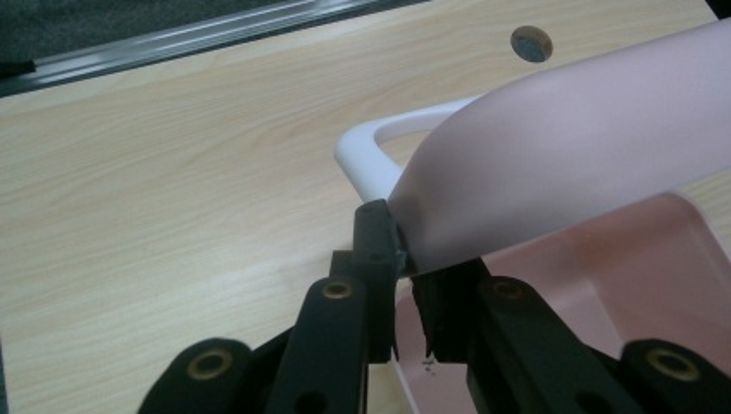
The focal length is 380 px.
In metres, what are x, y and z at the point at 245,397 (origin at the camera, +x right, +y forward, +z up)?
(-0.018, 0.057, -0.029)

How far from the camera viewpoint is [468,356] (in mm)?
81

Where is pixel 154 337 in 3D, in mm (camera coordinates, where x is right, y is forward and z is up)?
(-170, 298, -104)

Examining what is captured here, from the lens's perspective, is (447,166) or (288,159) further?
(288,159)

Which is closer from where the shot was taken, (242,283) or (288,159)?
(242,283)

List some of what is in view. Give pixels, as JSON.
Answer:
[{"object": "white carrying handle", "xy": [380, 150]}]

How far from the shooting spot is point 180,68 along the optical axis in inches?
14.33

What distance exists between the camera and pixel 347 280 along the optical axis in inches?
2.96

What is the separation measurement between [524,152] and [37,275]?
1.260ft

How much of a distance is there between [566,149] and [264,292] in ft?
0.966

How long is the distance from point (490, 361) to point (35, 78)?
1392 millimetres

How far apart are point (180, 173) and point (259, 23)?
982mm

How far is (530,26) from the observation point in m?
0.421

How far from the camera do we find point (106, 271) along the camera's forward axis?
308mm

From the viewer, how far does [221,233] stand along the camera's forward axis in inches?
12.84

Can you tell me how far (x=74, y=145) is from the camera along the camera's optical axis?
0.333 meters

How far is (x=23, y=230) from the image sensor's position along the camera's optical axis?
30.9 cm

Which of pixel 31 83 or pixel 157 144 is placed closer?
pixel 157 144
